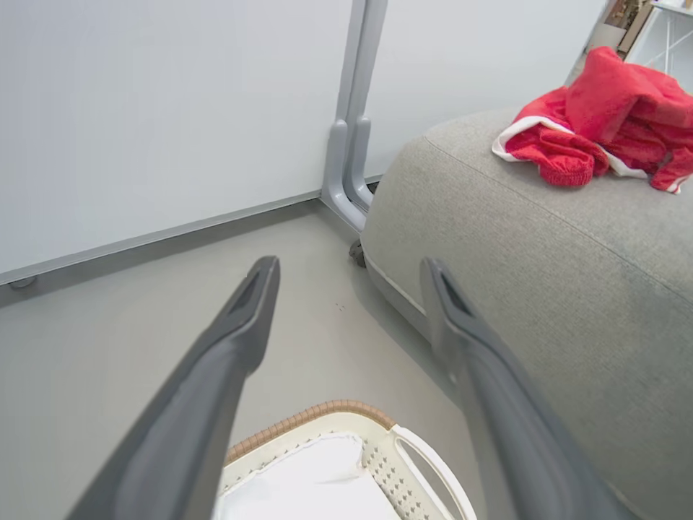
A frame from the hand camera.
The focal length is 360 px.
Input: Can you tell how far the spot at pixel x=613, y=94 is from the camera?
Output: 34.9 centimetres.
Input: I need to know which is nearer the camera, the basket at x=310, y=416 or the grey post at x=346, y=145.
Output: The basket.
Input: Report the depth value at the spot at pixel x=341, y=419.
Output: 37.2 centimetres.
Input: Say the depth of the spot at pixel x=470, y=198.
Output: 42.4 centimetres.
Input: What's the range from the camera to the spot at pixel x=126, y=74?
Output: 42.5 centimetres.
Input: The spot at pixel x=143, y=282 is how far from the camera?
Output: 60.1 centimetres.
Input: The spot at pixel x=157, y=422 — depth?
Output: 5.9 centimetres.
